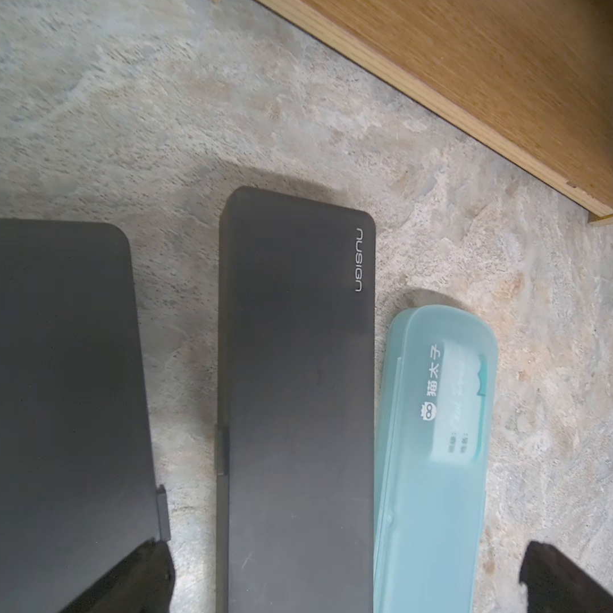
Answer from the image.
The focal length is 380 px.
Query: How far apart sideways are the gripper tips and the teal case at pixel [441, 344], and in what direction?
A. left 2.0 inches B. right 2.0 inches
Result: B. right 2.0 inches
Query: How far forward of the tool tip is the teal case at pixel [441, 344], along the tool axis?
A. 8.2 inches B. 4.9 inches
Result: B. 4.9 inches
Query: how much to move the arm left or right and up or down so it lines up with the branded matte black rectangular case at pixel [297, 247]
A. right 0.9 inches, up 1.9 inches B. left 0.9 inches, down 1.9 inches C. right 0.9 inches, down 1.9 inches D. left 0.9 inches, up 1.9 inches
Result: D. left 0.9 inches, up 1.9 inches
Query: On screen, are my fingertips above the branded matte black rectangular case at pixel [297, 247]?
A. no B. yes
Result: A. no
